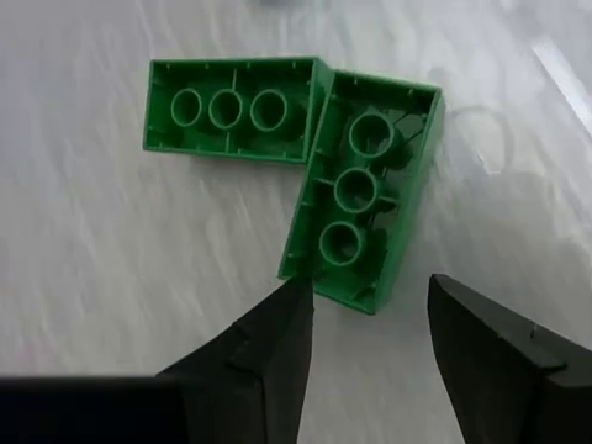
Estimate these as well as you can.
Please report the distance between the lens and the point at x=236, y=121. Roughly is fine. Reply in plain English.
About 13 centimeters from the camera.

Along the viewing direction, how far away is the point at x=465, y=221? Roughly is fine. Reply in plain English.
I'd estimate 12 centimeters.

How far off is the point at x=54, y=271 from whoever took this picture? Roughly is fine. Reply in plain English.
The point at x=54, y=271 sits about 21 centimeters away.

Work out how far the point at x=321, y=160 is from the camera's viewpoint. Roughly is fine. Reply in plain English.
About 12 centimeters from the camera.

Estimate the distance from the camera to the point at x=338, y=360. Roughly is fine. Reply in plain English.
Estimated at 14 centimeters.

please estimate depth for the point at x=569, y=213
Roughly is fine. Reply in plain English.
It's about 11 centimeters away.

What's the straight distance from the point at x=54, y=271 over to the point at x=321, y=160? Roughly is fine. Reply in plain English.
The distance is about 16 centimeters.

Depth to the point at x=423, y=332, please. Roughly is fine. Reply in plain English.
Roughly 13 centimeters.

